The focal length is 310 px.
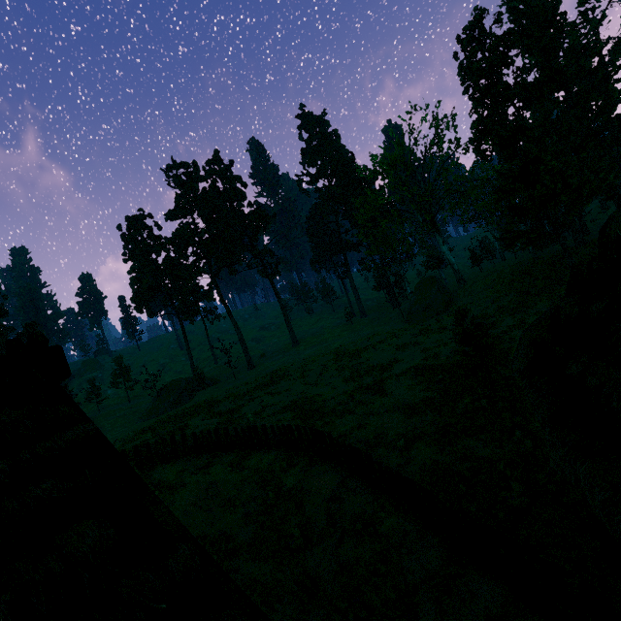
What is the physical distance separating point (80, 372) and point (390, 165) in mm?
82107

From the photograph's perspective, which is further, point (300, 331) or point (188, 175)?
point (300, 331)

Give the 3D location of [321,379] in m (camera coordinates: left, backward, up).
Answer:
(-0.97, -27.12, -6.06)

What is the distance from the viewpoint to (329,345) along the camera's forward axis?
43656 mm

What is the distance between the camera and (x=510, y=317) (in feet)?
79.2

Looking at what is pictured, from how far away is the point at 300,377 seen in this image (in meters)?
29.8

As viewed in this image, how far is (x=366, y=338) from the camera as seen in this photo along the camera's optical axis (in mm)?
38500

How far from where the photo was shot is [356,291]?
6306 centimetres

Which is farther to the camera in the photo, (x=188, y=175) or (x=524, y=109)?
(x=188, y=175)

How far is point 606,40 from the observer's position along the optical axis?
35.4 meters

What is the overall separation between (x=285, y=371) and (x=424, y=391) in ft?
74.7

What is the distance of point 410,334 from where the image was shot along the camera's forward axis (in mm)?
32812

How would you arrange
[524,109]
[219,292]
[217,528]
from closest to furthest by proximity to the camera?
[217,528] < [524,109] < [219,292]

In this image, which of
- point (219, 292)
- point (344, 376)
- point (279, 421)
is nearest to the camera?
point (279, 421)

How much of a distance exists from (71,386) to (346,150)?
78636 mm

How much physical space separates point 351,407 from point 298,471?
563 cm

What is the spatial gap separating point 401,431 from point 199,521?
905 cm

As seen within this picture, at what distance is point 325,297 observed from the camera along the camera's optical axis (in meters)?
74.8

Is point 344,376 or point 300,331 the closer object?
point 344,376

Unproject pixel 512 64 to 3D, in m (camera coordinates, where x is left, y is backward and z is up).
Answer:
(-19.35, -29.70, 23.53)

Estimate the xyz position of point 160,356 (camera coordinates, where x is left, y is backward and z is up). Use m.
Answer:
(38.29, -79.31, -11.77)

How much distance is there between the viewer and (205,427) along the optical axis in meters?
19.8

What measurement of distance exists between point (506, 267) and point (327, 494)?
35881 mm
